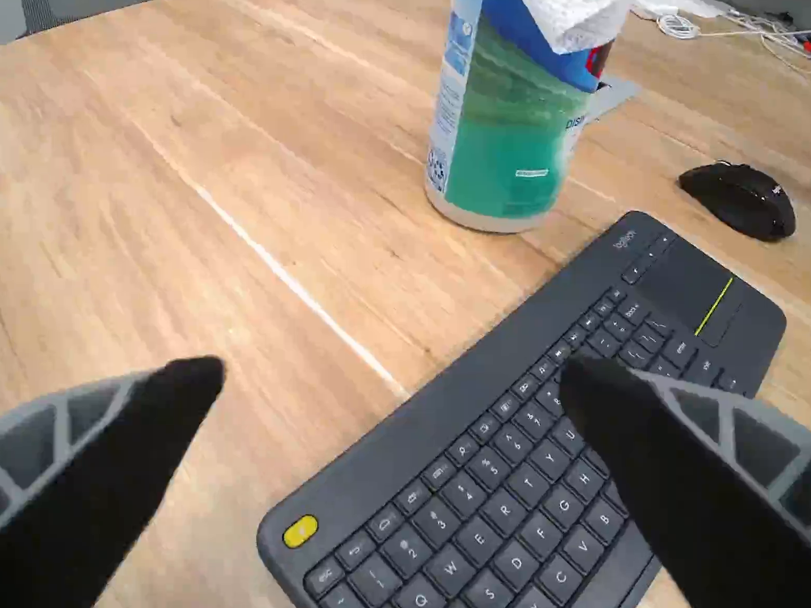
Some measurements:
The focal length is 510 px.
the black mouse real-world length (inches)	4.0
